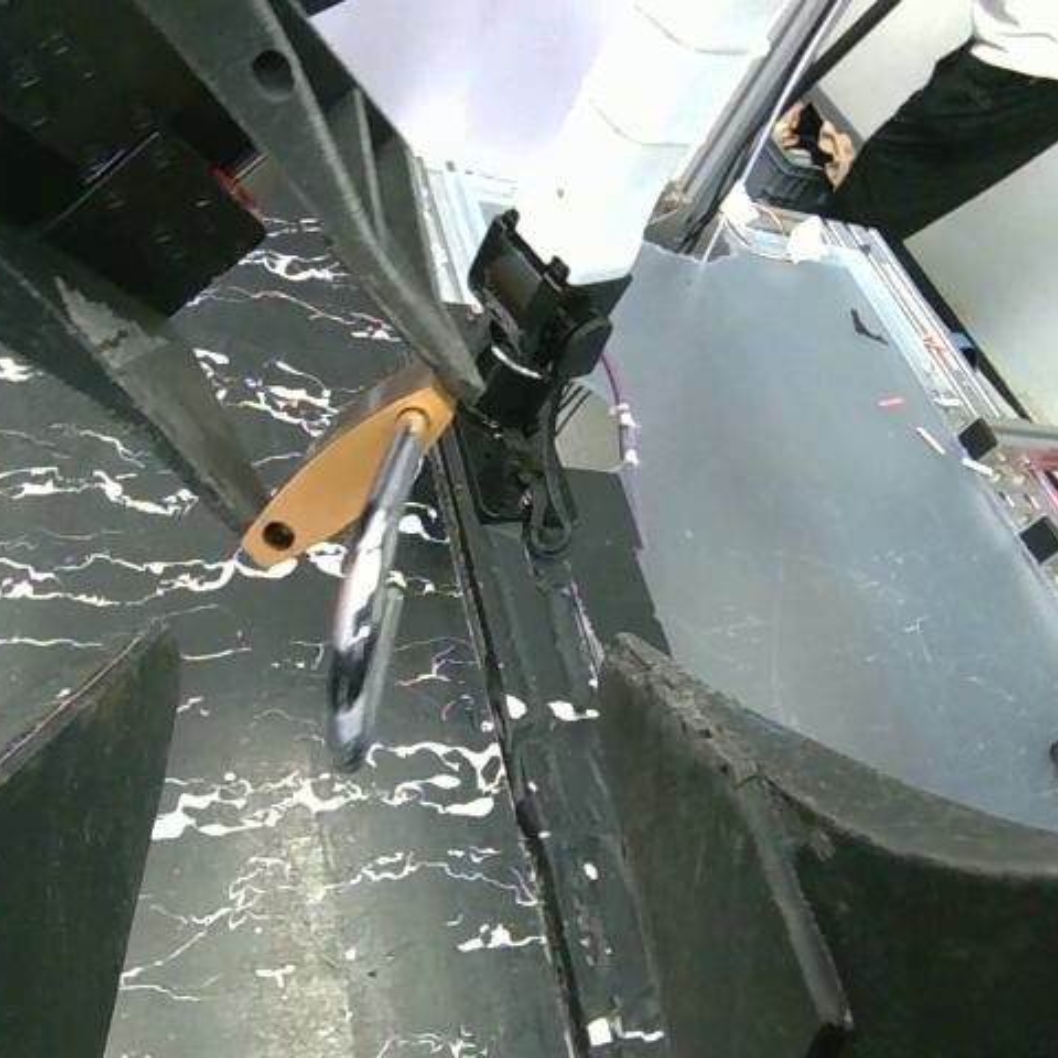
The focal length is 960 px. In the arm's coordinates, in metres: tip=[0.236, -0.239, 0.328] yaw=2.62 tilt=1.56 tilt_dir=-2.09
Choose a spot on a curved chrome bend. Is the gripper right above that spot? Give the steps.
Curved chrome bend: at (369, 600)
Spot straight below the gripper: (157, 1047)
Gap right in the picture ≈ -0.006 m (as if seen from straight overhead; perspective puts the point's pixel right of the landing spot)
Gap up in the picture ≈ -0.001 m
Picture right, in the arm's axes = (cos(yaw), sin(yaw)) = (cos(2.62), sin(2.62)) = (-0.867, 0.498)
Picture up, in the arm's axes = (-sin(yaw), cos(yaw)) = (-0.498, -0.867)
Move = gap right × picture right + gap up × picture up = -0.006 × (-0.867, 0.498) + (-0.001) × (-0.498, -0.867) = (0.006, -0.002) m
Target = tip + move = (0.236, -0.239) + (0.006, -0.002) = (0.242, -0.241) m
Distance to move = √(0.006² + (-0.002)²) = 0.006 m
Lined up (within 0.02 m)? 0.006 < 0.02, so yes
